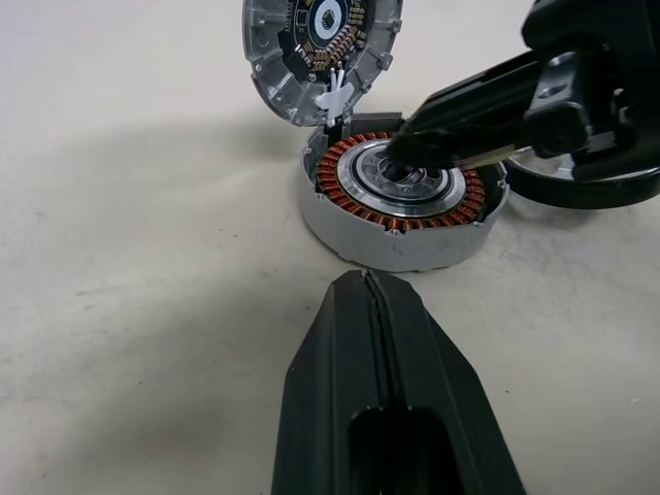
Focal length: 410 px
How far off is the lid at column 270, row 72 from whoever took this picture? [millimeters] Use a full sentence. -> The lid at column 270, row 72 sits 162 millimetres from the camera.
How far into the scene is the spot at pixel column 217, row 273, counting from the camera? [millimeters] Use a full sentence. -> The camera is separated from the spot at pixel column 217, row 273 by 164 millimetres.
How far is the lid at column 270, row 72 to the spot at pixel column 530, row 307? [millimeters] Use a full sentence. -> The lid at column 270, row 72 and the spot at pixel column 530, row 307 are 141 millimetres apart.
